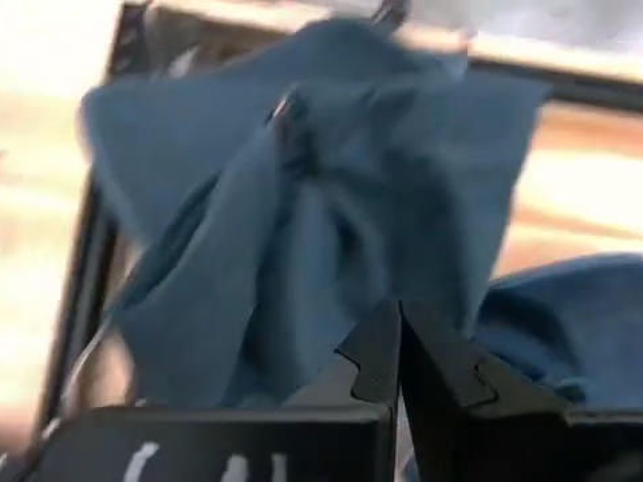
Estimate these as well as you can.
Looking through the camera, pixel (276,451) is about 0.035 m away.
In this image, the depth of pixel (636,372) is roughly 0.286 m.
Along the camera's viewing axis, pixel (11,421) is 0.315 m out.
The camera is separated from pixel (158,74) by 0.334 m.
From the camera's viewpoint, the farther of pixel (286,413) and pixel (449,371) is pixel (449,371).
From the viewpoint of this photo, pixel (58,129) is 0.346 m away.
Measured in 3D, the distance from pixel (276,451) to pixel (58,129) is 0.381 m.
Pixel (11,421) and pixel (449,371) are 0.355 m apart.
